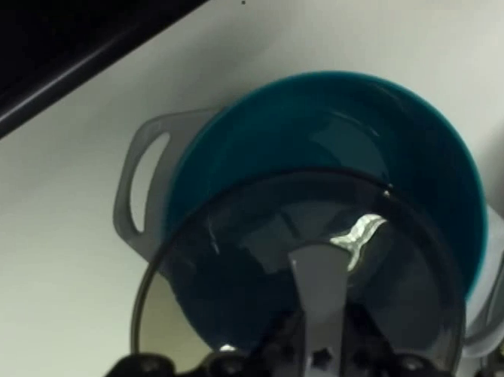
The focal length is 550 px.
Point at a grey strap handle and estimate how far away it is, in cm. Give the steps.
Pixel: (180, 124)
Endpoints: (125, 240), (180, 113)
Size in the image = sqrt((180 - 125)^2 + (240 - 113)^2) = 138 px
Physical size: about 4.9 cm
Depth = focal length * physical size / size in the image = 550 * 4.9 / 138 = 19.5 cm
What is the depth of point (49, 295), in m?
0.295
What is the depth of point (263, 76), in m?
0.256
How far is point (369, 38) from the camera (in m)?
0.248
